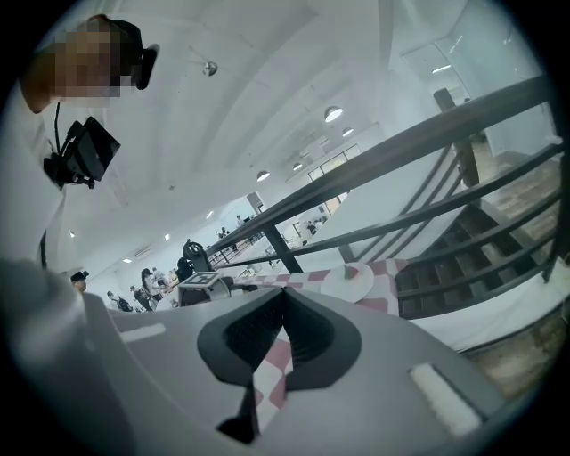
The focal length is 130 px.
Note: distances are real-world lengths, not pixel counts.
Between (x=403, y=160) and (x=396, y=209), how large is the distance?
5.544ft

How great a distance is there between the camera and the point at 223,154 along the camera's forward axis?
4.177 meters

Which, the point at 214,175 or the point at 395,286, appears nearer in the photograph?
the point at 395,286

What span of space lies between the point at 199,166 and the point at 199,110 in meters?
2.190

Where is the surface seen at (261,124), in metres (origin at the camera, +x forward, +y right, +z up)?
(3.690, -0.758, 3.224)

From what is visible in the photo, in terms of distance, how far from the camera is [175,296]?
112.3 cm

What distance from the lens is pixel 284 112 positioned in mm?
3557

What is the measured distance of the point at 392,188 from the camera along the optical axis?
4.925 ft

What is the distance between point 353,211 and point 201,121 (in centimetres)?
390.3

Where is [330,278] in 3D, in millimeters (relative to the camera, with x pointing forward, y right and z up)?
(404, 146, -171)

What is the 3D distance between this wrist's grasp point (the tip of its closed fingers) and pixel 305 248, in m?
0.511

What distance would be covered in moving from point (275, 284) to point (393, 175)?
197.4 centimetres

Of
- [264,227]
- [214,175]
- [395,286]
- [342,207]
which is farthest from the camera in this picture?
[214,175]

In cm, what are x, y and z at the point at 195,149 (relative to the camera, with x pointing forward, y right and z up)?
(320.6, -261.4, 221.8)

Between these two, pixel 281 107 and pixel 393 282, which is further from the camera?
pixel 281 107

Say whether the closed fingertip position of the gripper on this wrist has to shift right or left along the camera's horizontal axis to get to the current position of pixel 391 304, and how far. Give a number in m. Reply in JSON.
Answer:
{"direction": "right", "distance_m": 0.241}

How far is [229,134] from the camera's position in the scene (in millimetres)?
3487

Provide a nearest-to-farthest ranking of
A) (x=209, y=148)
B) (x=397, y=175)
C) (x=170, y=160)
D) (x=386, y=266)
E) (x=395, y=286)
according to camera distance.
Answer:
(x=395, y=286)
(x=386, y=266)
(x=397, y=175)
(x=170, y=160)
(x=209, y=148)

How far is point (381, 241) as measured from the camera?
1672 mm

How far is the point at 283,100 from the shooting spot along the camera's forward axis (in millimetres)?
3047

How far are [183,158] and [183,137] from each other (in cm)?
81.0

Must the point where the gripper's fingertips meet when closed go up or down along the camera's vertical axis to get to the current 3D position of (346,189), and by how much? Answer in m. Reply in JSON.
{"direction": "up", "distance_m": 0.165}

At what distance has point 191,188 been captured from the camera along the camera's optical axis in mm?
4272

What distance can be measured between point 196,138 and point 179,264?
10.656ft

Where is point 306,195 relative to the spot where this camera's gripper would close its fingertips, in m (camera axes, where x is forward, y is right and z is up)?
(0.360, 0.083, 0.158)

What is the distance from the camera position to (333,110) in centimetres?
266.6

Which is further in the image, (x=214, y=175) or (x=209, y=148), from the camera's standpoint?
(x=214, y=175)
